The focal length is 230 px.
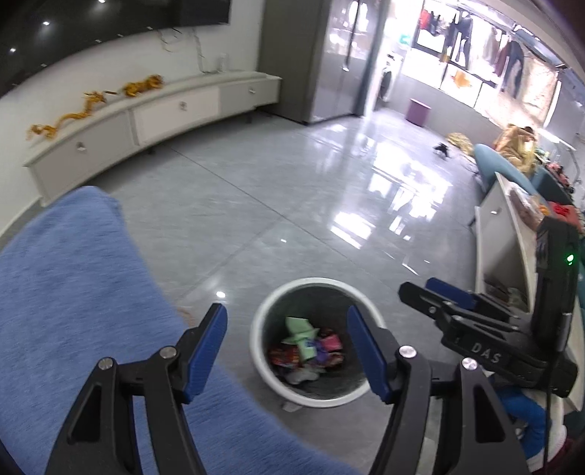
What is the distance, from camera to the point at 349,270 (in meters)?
0.81

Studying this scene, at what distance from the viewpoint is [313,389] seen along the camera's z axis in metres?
0.41

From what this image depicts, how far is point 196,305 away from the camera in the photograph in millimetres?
639

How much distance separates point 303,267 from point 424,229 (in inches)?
28.46

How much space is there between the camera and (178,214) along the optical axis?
87.8cm

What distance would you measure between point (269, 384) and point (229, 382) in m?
0.21

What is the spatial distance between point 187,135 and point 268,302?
1465mm

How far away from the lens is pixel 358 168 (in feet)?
4.44

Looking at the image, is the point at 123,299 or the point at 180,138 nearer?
the point at 123,299

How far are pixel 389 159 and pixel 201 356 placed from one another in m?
1.79

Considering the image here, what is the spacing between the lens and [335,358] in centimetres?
48.6

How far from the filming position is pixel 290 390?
30.5 centimetres

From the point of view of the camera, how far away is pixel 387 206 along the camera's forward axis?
3.708 ft

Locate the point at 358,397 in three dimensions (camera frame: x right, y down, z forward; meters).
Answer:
(0.111, 0.260, 0.300)

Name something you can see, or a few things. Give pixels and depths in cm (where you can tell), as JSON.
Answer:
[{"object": "blue cloth", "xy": [67, 293]}, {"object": "white low table", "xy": [504, 233]}, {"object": "green wrapper", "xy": [299, 330], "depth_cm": 48.1}, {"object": "white round trash bin", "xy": [256, 330], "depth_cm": 36.6}]

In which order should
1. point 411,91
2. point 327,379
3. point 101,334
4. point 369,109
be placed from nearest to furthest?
1. point 101,334
2. point 327,379
3. point 369,109
4. point 411,91

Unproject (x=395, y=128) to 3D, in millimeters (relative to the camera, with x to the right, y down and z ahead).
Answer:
(1207, -1289, 2288)

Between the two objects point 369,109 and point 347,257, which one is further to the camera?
point 369,109
